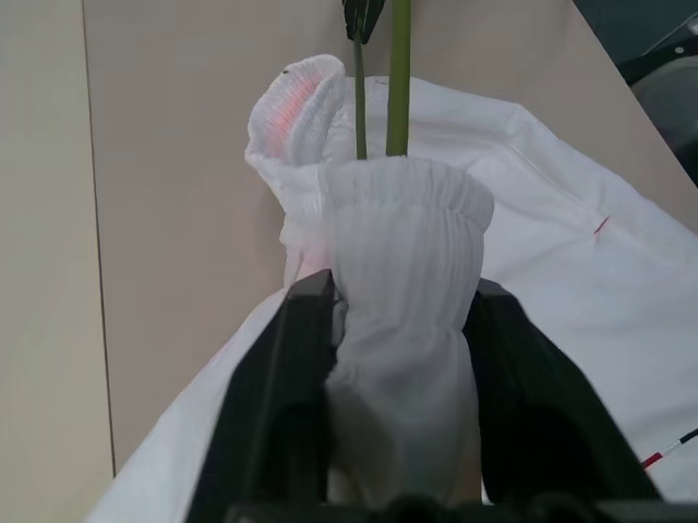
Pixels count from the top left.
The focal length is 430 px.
Seen from the camera, point (661,185) lies at a depth of 24.6 cm.
Seen from the camera, point (500,363) lies at a depth of 6.3 cm.
Seen from the camera, point (453,409) lies at a depth of 6.5 cm.
